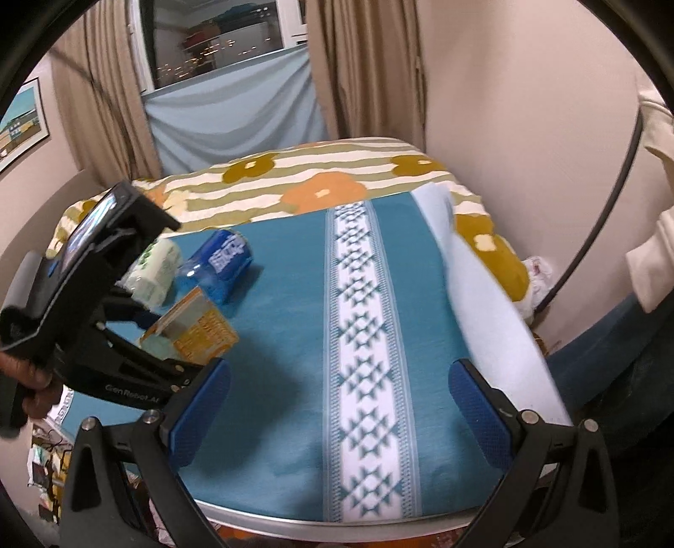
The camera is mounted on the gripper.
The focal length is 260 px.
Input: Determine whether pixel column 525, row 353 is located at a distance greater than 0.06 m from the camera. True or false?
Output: true
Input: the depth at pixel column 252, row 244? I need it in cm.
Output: Maybe 36.4 cm.
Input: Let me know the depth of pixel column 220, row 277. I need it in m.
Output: Approximately 0.258 m.
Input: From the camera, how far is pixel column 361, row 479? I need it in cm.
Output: Roughly 15.6 cm.
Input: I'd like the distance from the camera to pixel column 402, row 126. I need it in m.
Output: Its depth is about 1.220 m.
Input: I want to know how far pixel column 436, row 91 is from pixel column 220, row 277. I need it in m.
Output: Around 1.262 m.
